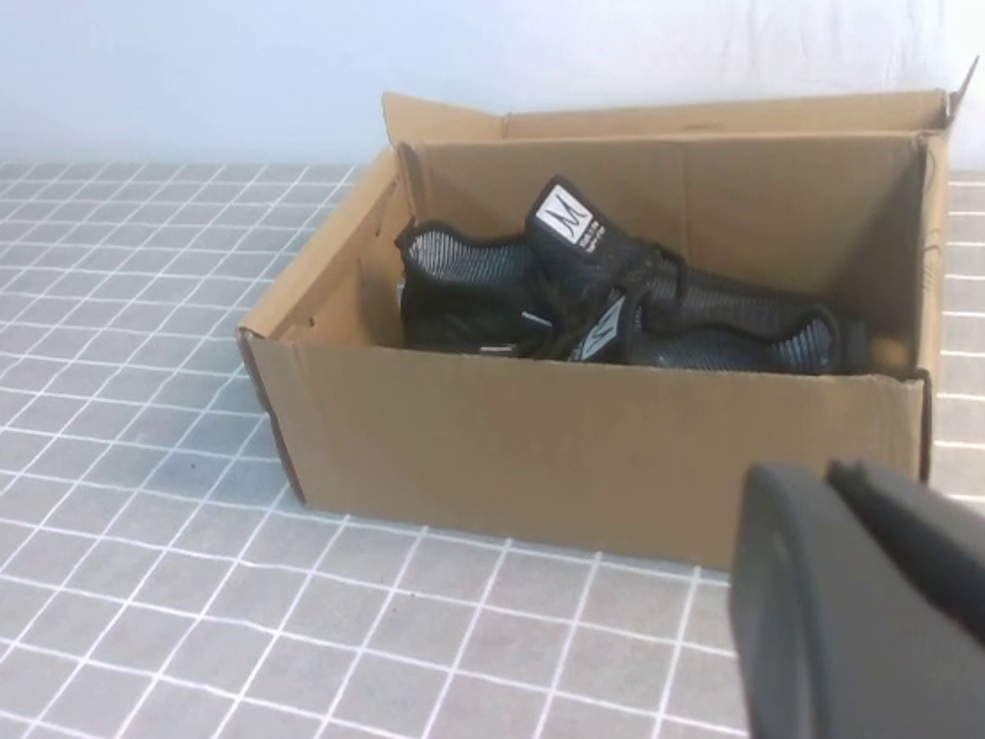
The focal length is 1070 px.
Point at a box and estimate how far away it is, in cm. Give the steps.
Location: (558, 433)
Edges: (239, 336), (939, 329)
Span in the image = sqrt((939 - 239)**2 + (336 - 329)**2) = 700 px
Actual span ~ 32.1 cm
Distance from the camera = focal length * actual span / span in the image = 1070 * 32.1 / 700 = 49.1 cm
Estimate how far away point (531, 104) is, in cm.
90.2
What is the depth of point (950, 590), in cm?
9.1
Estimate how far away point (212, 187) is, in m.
1.011
